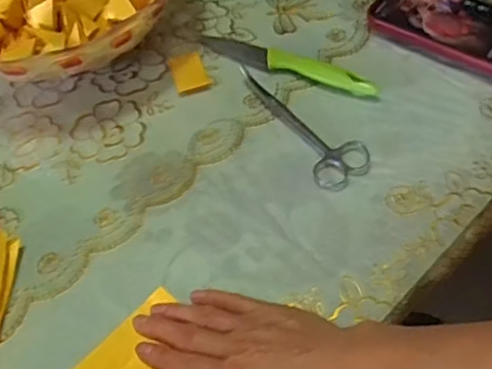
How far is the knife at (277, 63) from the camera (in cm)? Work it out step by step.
Opposite edges: (199, 40), (378, 89)
Actual size across the view ≈ 17.7 cm
Size in pixels = sqrt((378 - 199)^2 + (89 - 40)^2) = 186 px
Focal length ≈ 620 px
Depth = focal length * actual size / size in pixels = 620 * 17.7 / 186 = 59.0 cm
